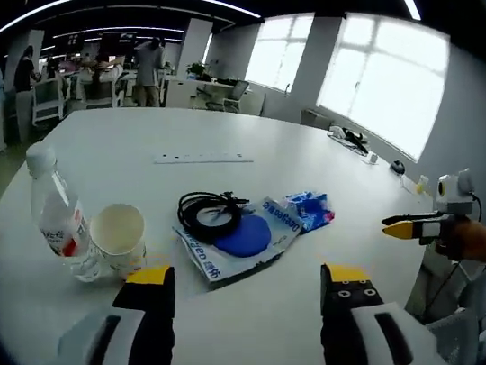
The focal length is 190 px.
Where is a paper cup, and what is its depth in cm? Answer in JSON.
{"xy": [121, 238], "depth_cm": 18.1}
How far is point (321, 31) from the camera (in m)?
2.29
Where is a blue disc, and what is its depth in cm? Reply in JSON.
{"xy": [244, 237], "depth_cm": 29.7}
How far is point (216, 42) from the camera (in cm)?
524.0
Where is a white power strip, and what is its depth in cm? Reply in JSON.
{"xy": [203, 159], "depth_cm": 50.8}
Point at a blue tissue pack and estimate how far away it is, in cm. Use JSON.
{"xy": [311, 209], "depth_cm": 41.5}
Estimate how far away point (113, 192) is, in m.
0.30
